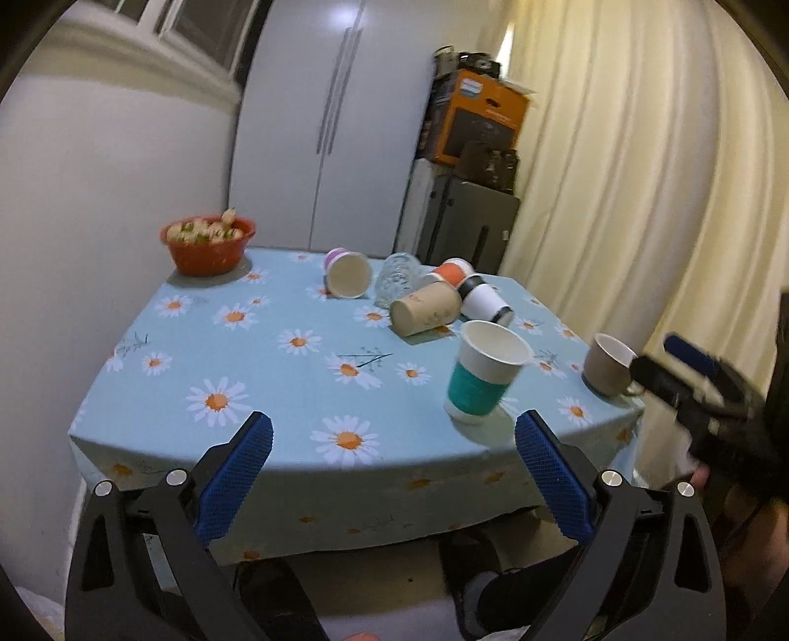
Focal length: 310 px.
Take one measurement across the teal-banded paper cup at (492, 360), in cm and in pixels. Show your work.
Physical span ≈ 10.5 cm
Opposite edges: (478, 422), (501, 326)
Span in the image = √((501 - 478)² + (422 - 326)²) = 99 px
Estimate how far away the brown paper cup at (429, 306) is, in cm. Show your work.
Physical span ≈ 10.6 cm
Opposite edges: (390, 319), (459, 297)
Span in the image = √((459 - 390)² + (319 - 297)²) = 72 px
Distance from the camera = focal length · physical span / span in the image = 310 · 10.6 / 72 = 45.6 cm
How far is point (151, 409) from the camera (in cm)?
21.5
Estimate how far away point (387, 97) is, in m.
1.322
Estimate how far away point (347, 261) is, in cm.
46.2
